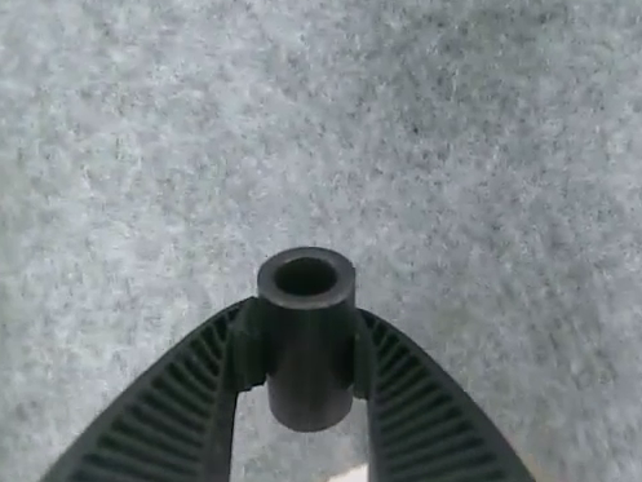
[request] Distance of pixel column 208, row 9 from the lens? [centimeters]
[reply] 21.3 centimeters.
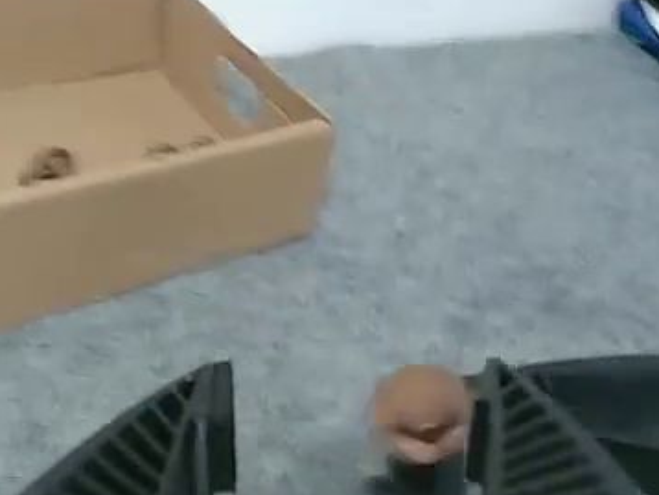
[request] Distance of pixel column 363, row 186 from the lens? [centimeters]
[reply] 48.0 centimeters.
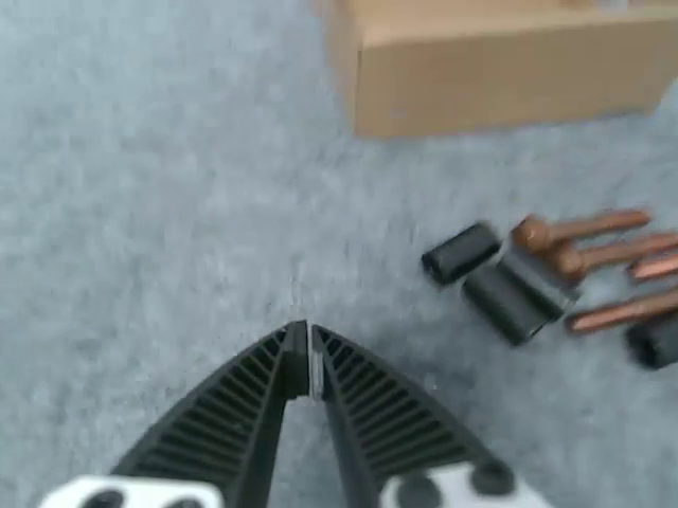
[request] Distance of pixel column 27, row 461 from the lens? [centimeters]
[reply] 17.5 centimeters.
